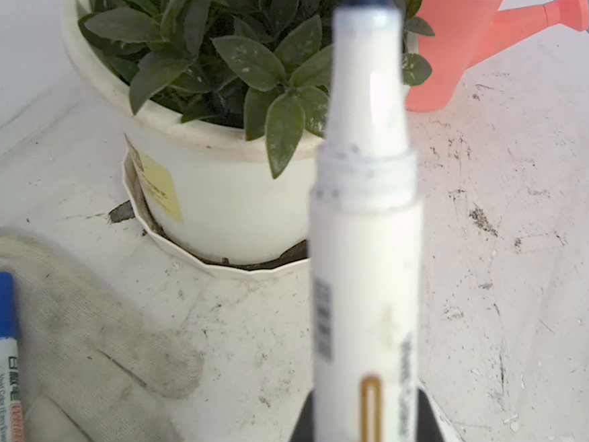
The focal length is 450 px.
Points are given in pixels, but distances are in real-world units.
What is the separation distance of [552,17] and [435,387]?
294 millimetres

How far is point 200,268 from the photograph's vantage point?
30.1 centimetres

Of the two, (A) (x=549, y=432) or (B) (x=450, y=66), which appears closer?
(A) (x=549, y=432)

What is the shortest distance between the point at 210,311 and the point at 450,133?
251 millimetres

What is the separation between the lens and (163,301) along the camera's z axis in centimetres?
29.4

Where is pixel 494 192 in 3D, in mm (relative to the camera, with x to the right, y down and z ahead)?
(173, -23, 369)

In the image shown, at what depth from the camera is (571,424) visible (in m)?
0.284

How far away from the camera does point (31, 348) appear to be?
268 millimetres

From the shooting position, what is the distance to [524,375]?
29.6 centimetres

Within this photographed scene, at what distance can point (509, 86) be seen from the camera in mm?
443

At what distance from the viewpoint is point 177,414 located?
265 millimetres

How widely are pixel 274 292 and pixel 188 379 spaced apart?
0.067 meters

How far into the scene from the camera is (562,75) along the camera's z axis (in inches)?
18.41

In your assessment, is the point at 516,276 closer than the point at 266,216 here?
No

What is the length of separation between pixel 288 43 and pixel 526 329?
0.263 meters

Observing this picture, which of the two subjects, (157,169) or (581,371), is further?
(581,371)

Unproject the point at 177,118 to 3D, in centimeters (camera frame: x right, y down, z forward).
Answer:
(-4.3, -3.7, 17.8)
